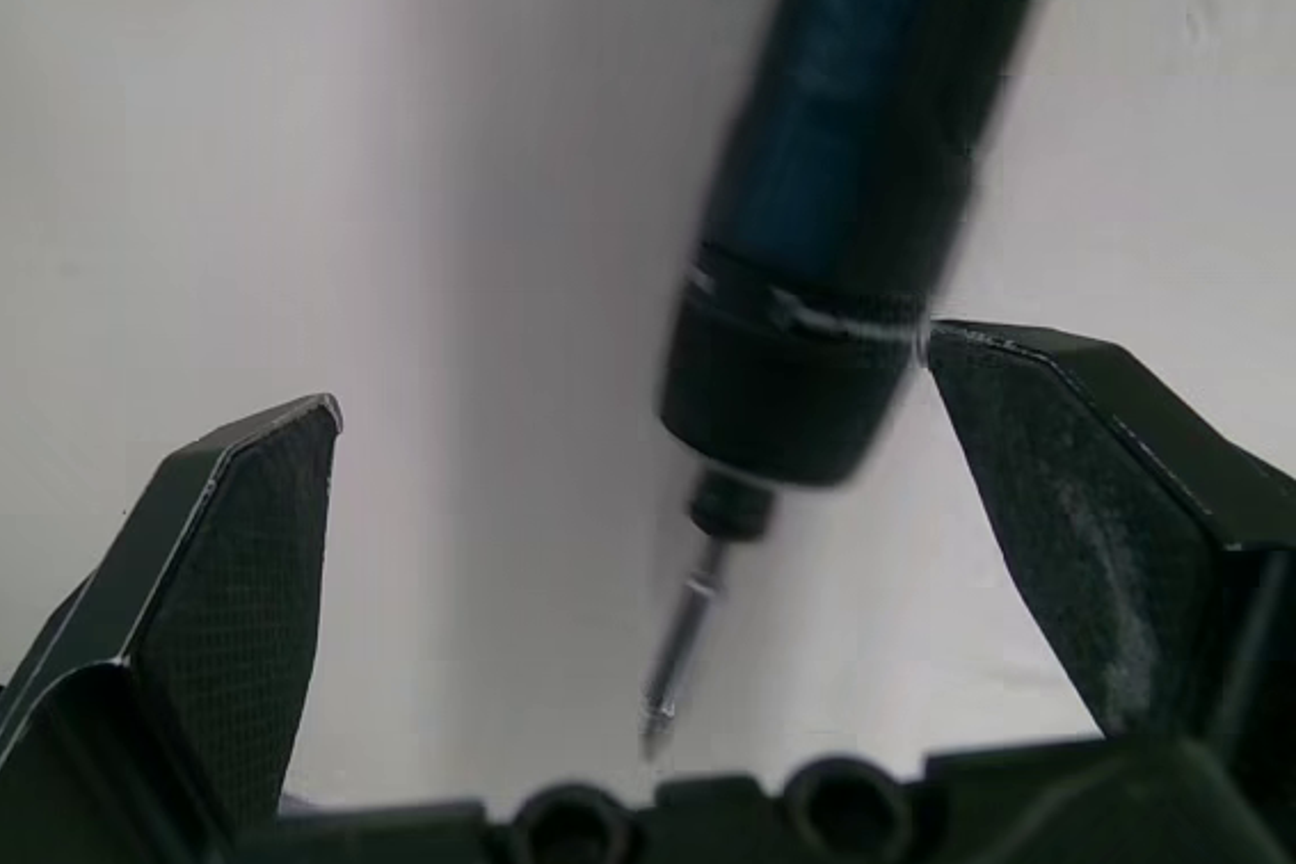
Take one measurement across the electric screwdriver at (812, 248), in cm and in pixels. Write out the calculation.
Actual span ≈ 3.7 cm
Edges: (706, 212), (934, 289)
Span in the image = √((934 − 706)² + (289 − 212)²) = 241 px
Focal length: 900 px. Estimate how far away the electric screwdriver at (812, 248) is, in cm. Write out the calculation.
Depth = focal length × actual span ÷ span in the image = 900 × 3.7 ÷ 241 = 13.8 cm
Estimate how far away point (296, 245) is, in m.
0.199
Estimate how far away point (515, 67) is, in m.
0.173
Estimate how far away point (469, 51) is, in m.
0.175
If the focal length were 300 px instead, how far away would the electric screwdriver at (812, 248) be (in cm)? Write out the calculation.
Depth = focal length × actual span ÷ span in the image = 300 × 3.7 ÷ 241 = 4.6 cm
